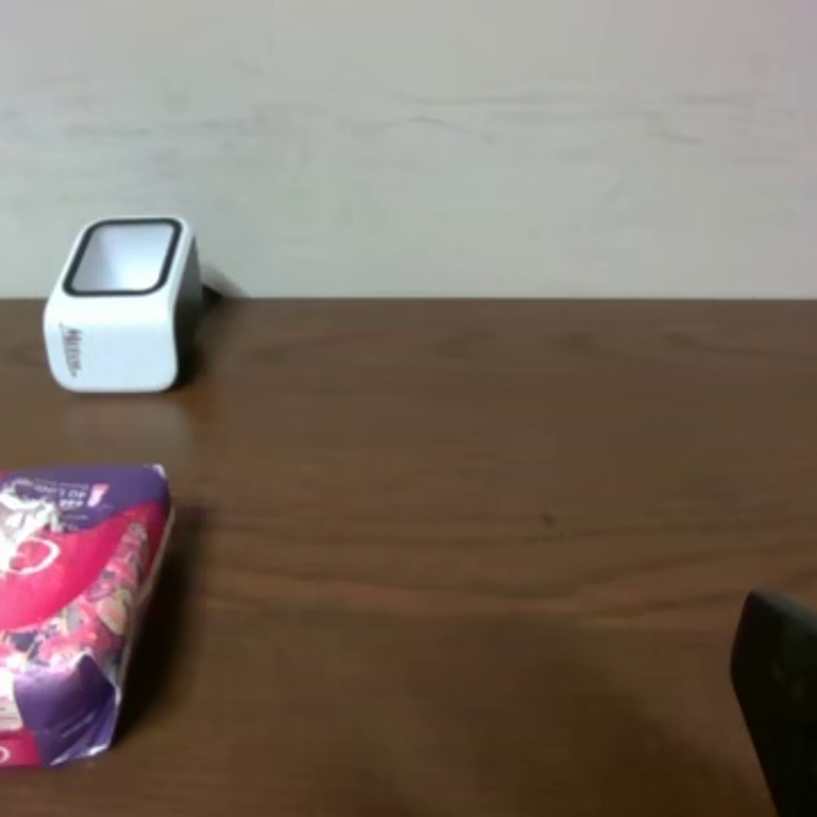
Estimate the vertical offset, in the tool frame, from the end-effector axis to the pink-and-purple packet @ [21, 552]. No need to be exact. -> down by 10 centimeters
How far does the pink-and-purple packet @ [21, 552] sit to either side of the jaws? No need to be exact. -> left by 13 centimeters
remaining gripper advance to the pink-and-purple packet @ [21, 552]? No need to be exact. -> about 16 centimeters
